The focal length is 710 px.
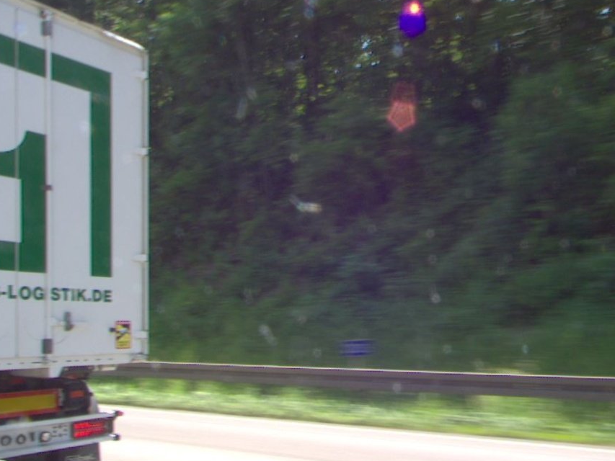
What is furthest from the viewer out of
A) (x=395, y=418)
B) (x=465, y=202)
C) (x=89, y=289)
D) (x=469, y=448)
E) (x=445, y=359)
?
(x=465, y=202)

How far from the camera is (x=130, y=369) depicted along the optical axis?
604 centimetres

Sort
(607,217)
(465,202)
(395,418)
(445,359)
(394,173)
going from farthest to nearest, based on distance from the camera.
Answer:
(394,173), (465,202), (607,217), (445,359), (395,418)

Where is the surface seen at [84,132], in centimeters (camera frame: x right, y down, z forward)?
(-170, -70, 579)

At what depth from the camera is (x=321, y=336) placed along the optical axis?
51.7 ft

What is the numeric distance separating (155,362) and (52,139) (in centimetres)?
193

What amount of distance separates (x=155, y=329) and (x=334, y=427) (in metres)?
4.71

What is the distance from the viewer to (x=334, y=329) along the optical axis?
1589 centimetres

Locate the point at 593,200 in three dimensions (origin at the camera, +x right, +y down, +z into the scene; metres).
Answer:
(6.97, -0.73, 16.93)

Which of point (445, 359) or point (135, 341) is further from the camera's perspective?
point (445, 359)

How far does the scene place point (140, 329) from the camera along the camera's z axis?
20.0ft

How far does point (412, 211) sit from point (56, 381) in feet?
52.9

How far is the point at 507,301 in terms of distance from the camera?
1466cm

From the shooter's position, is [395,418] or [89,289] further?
[395,418]

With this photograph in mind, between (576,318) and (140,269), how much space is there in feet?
31.1

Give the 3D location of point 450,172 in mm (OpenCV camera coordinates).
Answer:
(4364, -1679, 21425)

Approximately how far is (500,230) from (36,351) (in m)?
13.5

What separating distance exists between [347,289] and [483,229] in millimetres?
3716

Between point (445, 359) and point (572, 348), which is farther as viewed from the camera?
point (445, 359)

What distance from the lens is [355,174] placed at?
833 inches

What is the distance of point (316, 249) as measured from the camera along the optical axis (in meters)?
19.6

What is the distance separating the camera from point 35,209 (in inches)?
212

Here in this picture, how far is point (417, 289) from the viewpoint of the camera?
662 inches
